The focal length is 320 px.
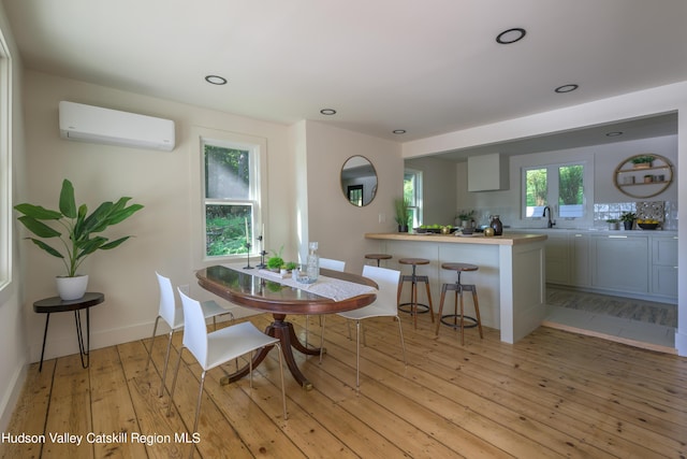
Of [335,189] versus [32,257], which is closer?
[32,257]

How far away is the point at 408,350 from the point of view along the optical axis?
9.28ft

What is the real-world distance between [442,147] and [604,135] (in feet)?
7.74

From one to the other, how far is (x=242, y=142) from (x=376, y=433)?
10.8 ft

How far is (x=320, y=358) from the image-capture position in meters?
2.67

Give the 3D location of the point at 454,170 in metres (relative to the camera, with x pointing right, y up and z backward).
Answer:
(2.36, 1.25, -6.83)

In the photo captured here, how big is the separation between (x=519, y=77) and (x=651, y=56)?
84cm

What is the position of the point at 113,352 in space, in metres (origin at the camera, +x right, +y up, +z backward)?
(-2.05, -1.09, -2.85)

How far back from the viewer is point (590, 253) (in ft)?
16.4

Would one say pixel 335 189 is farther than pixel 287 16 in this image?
Yes

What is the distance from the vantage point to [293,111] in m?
3.57

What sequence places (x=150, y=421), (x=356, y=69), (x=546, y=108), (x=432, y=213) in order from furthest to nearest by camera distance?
1. (x=432, y=213)
2. (x=546, y=108)
3. (x=356, y=69)
4. (x=150, y=421)

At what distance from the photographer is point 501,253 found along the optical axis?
311 centimetres

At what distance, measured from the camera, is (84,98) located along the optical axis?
112 inches

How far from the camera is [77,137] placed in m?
2.71

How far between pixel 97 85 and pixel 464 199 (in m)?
6.27

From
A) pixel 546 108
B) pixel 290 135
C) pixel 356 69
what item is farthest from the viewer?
pixel 290 135

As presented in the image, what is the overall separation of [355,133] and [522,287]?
274cm

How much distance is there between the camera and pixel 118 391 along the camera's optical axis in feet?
7.19

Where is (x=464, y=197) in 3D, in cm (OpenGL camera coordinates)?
(258, 69, -688)

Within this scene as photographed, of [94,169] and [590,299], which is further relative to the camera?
[590,299]

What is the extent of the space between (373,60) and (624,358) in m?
3.18

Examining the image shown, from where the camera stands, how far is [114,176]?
2.99 m
